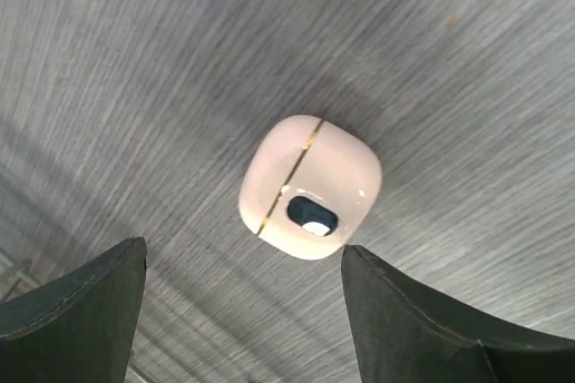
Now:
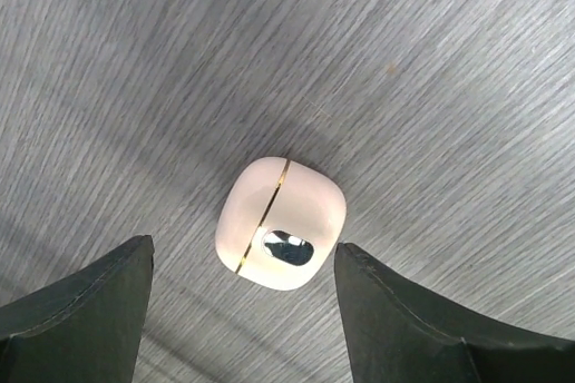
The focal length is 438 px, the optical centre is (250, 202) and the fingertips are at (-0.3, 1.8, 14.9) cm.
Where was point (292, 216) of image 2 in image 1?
[318, 183]
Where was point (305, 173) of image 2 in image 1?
[339, 137]
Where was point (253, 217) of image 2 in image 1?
[277, 181]
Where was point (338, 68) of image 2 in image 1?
[389, 18]
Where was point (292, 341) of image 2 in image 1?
[315, 311]
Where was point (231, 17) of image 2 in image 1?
out of view
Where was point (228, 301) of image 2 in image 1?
[253, 262]
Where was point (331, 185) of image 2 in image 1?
[367, 153]
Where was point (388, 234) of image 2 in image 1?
[428, 213]
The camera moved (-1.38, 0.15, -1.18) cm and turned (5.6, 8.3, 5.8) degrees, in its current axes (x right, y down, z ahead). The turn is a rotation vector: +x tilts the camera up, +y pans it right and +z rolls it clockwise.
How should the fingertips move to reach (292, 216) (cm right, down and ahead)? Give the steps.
Match in image 1: (318, 183)
Lens distortion: small
With the camera's turn undone = (318, 183) rotated by (-5.6, -8.3, -5.8) degrees = (254, 222)
Shift in x = 254 - 292 = -38 px
Pixels from centre = 254 - 250 = 4 px
Depth = (focal length × move right - pixels from centre × move ahead) / shift = (438 × (-1.38) - 4 × (-1.18)) / (-38) = (-604.44 - (-4.72)) / (-38) = -599.72 / (-38) = 15.8 cm
Right of the camera = (x - centre x) × depth / focal length = (292 - 250) × 15.8 / 438 = 1.5 cm
Down from the camera = (y - centre y) × depth / focal length = (216 - 202) × 15.8 / 438 = 0.5 cm
From the fingertips = (right, down, depth) - fingertips = (1.5, 0.5, 15.8) - (-0.3, 1.8, 14.9) = (1.8, -1.3, 0.9) cm
Between the fingers? no
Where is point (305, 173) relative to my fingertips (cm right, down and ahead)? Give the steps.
Match in image 1: (339, 137)
Lens distortion: small
With the camera's turn undone = (339, 137) rotated by (-5.6, -8.3, -5.8) degrees = (269, 176)
Shift in x = 269 - 305 = -36 px
Pixels from centre = 269 - 250 = 19 px
Depth = (focal length × move right - pixels from centre × move ahead) / shift = (438 × (-1.38) - 19 × (-1.18)) / (-36) = (-604.44 - (-22.42)) / (-36) = -582.02 / (-36) = 16.2 cm
Right of the camera = (x - centre x) × depth / focal length = (305 - 250) × 16.2 / 438 = 2.0 cm
Down from the camera = (y - centre y) × depth / focal length = (173 - 202) × 16.2 / 438 = -1.1 cm
From the fingertips = (right, down, depth) - fingertips = (2.0, -1.1, 16.2) - (-0.3, 1.8, 14.9) = (2.3, -2.9, 1.3) cm
Between the fingers? no
